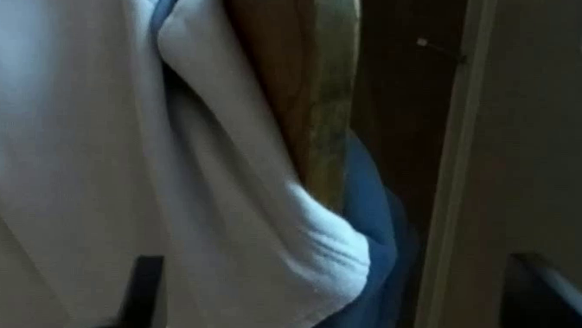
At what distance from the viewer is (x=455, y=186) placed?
3.675 feet

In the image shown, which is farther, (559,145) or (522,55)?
(522,55)

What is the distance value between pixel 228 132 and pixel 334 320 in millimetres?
78

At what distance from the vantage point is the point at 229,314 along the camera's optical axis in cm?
23.6

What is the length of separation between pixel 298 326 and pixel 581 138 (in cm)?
57.8

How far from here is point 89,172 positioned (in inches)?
12.18

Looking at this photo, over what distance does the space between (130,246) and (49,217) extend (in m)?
0.056

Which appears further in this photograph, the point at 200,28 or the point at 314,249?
the point at 200,28

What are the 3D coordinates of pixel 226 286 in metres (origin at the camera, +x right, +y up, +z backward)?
(-0.025, -0.046, -0.237)

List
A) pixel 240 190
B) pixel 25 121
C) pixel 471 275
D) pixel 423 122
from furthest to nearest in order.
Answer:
pixel 423 122, pixel 471 275, pixel 25 121, pixel 240 190

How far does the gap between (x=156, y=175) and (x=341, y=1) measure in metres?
0.110

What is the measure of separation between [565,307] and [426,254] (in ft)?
3.524

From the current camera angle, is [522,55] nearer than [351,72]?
No

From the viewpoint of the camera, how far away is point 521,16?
2.958 ft

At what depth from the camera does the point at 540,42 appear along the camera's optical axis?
832 mm

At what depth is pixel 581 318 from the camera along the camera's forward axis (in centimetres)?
13.4

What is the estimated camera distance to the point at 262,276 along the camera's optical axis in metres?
0.223

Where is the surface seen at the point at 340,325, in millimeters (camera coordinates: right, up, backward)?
(18, -60, -234)

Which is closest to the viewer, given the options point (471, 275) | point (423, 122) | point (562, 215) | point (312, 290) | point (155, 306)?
point (155, 306)

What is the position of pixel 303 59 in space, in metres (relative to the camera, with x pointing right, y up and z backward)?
(0.003, 0.030, -0.188)

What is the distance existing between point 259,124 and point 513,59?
773 millimetres

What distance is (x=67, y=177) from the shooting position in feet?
1.032

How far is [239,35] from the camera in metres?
0.243
